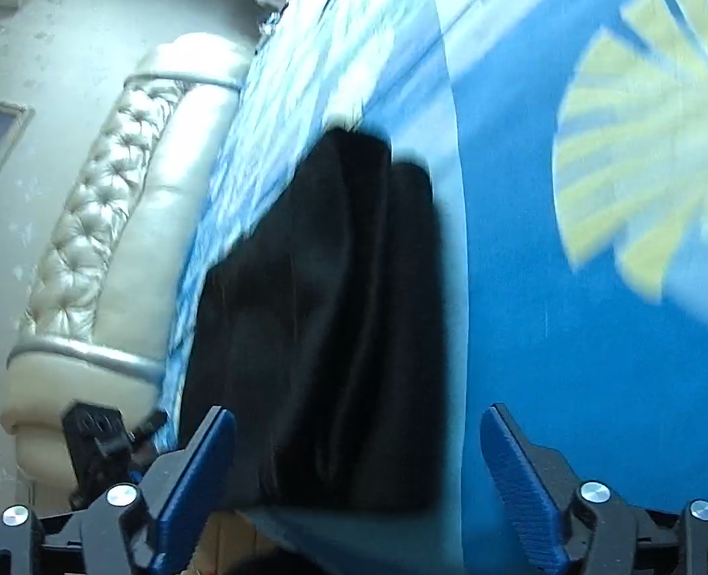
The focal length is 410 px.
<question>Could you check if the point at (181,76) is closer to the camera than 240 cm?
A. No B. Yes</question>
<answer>B</answer>
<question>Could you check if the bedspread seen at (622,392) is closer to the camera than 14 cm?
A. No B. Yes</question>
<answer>B</answer>
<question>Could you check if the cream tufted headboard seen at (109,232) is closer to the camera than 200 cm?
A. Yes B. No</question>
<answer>A</answer>
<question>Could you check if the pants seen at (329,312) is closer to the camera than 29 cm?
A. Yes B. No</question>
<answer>A</answer>
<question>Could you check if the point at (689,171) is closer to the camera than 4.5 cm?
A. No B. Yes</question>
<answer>A</answer>
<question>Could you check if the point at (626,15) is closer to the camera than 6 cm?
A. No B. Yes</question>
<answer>A</answer>
